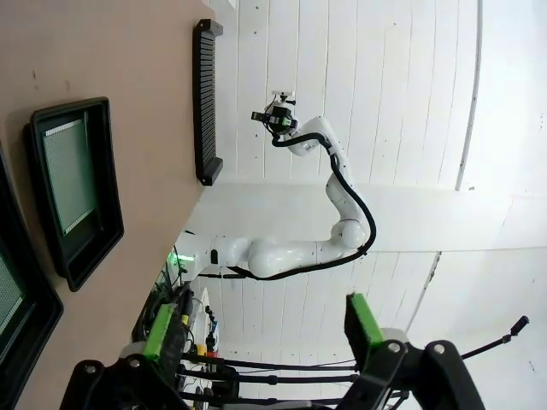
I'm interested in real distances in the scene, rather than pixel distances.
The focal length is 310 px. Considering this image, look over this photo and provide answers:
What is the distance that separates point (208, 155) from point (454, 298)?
2690mm

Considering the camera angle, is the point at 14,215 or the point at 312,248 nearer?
the point at 14,215

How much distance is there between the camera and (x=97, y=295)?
358mm

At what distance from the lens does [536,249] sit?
224.8cm

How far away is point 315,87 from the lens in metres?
1.858

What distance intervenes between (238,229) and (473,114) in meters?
1.939

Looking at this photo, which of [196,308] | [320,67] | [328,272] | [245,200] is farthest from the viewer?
[328,272]

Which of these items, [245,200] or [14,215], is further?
[245,200]

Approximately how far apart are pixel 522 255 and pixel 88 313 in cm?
331.1

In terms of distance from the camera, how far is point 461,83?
175.4 cm

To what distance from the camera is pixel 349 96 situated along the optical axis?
1868 millimetres

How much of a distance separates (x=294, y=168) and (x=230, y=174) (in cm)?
44.7

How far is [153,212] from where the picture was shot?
0.562 meters

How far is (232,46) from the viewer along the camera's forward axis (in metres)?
1.769

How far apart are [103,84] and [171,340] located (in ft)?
1.196

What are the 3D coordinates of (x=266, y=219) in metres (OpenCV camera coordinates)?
(-0.045, 0.072, 2.220)

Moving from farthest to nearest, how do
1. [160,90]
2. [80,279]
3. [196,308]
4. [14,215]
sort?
1. [196,308]
2. [160,90]
3. [80,279]
4. [14,215]

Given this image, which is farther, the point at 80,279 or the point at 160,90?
the point at 160,90

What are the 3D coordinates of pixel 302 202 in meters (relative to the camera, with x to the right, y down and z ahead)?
(0.208, -0.043, 2.162)

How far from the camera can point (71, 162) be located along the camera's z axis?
0.297m

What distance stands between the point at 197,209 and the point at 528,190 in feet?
9.098

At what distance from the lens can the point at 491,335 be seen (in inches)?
108.50

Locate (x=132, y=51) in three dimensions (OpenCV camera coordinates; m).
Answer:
(-0.218, -0.244, 0.402)
